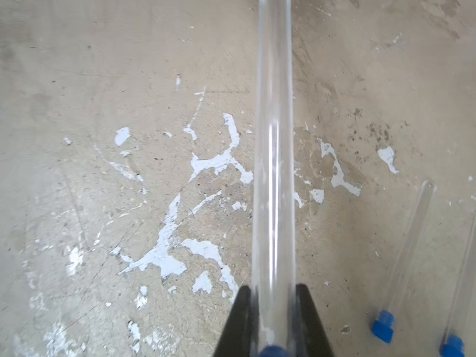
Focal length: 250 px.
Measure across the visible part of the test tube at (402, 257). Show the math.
True span ≈ 16.0 cm
Edges: (380, 338), (425, 180)
Apparent span = √((425 - 380)² + (338 - 180)²) = 164 px
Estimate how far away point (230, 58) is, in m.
0.277
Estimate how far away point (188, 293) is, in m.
0.200
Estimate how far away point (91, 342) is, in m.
0.178
